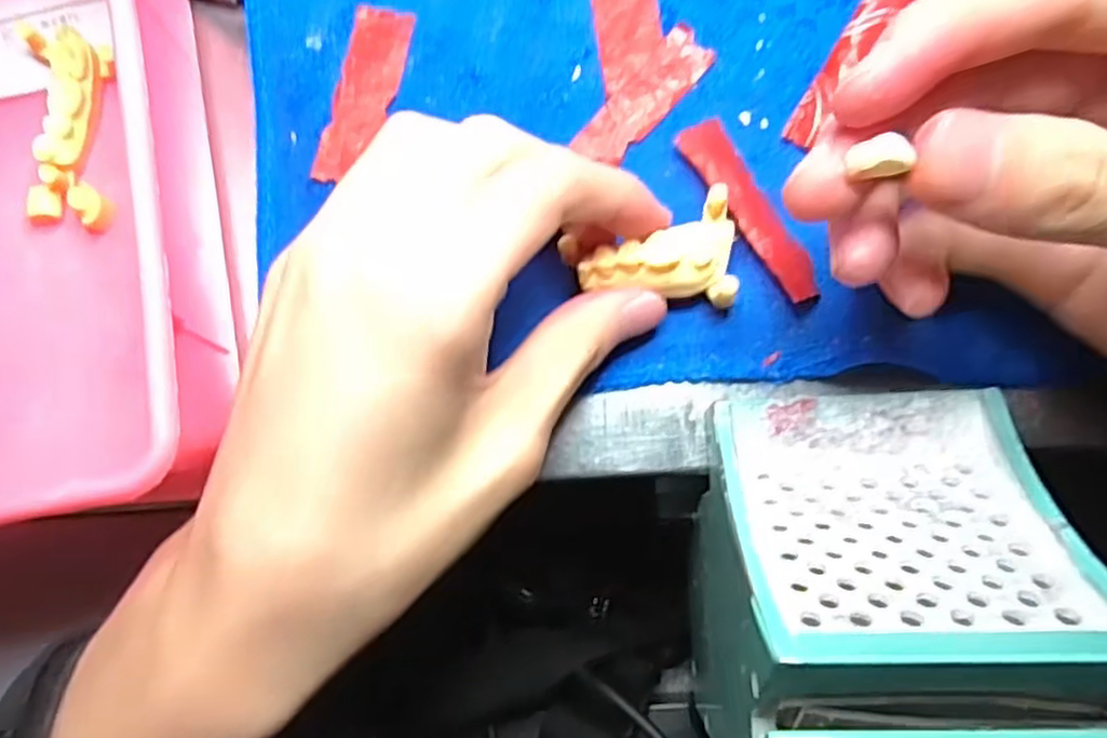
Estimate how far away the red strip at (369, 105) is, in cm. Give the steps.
Endpoints: (385, 8), (335, 183)
Real size ≈ 5.6 cm
Apparent size = √((385 - 335)² + (183 - 8)²) = 182 px
Focal length ≈ 760 px
Depth = focal length × real size / apparent size = 760 × 5.6 / 182 = 23.4 cm
